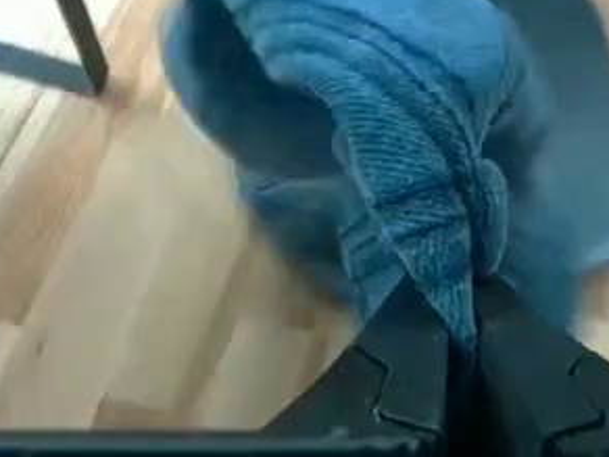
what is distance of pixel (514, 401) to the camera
6.7 cm
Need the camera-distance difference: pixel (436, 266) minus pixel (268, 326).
-22.8 cm
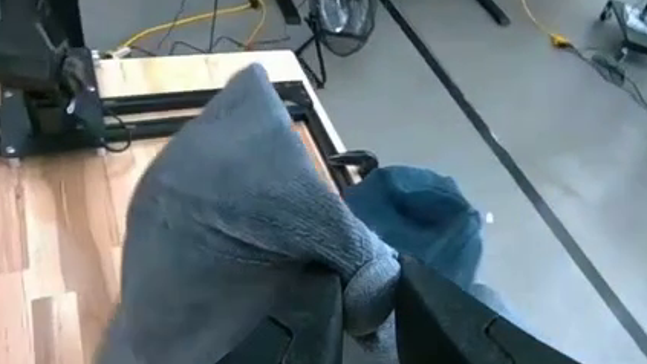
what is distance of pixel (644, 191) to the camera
231.8 cm
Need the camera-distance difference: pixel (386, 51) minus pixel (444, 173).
53.1 cm
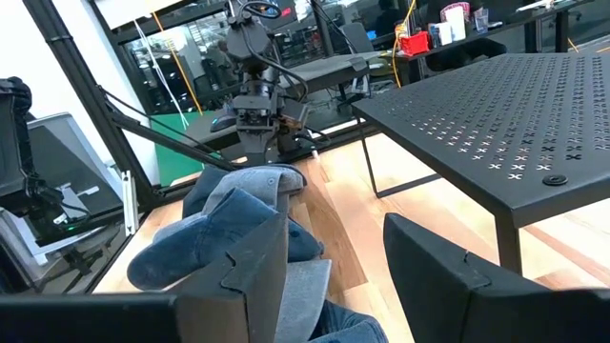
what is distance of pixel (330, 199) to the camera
53.3 cm
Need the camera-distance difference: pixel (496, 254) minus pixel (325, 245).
-9.9 cm
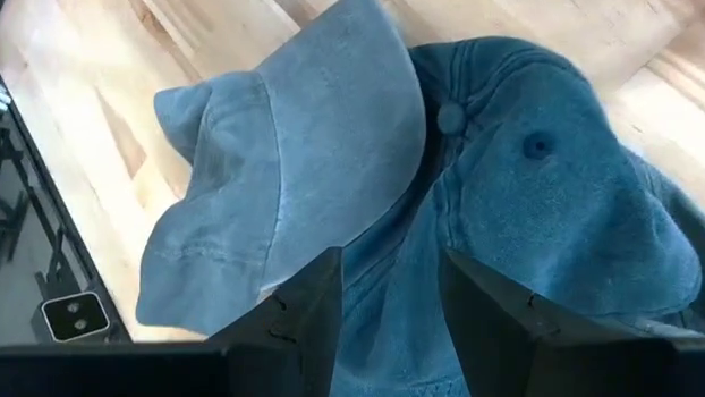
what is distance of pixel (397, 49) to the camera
17.5 cm
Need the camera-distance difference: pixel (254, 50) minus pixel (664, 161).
11.8 cm
